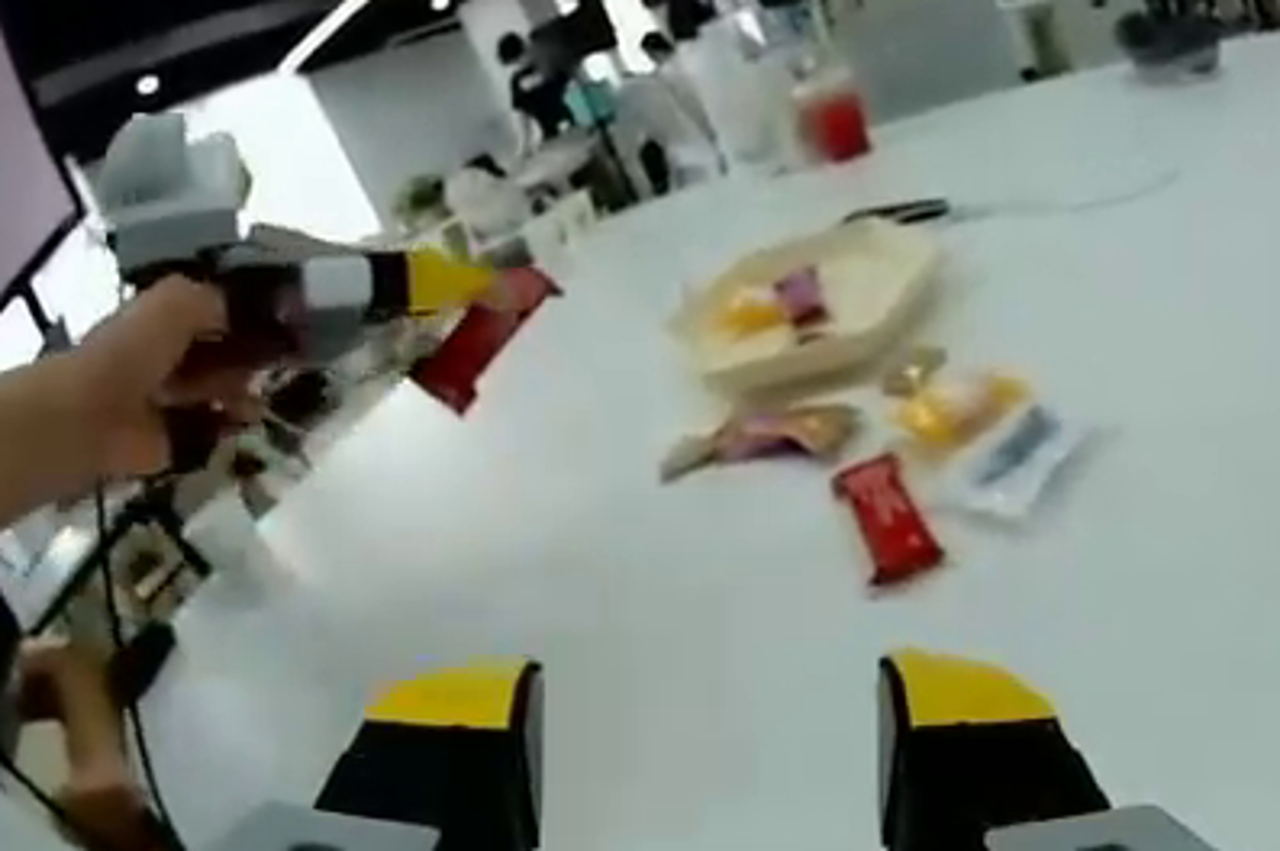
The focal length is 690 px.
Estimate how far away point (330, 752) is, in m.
0.28
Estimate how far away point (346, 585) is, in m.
0.44
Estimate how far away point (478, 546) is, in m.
0.42
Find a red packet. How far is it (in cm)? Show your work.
Pixel: (452, 369)
Endpoints: (433, 395), (546, 276)
Apparent size = √((546 - 433)² + (395 - 276)²) = 164 px
True size ≈ 8.2 cm
Depth = focal length · true size / apparent size = 690 · 8.2 / 164 = 34.5 cm
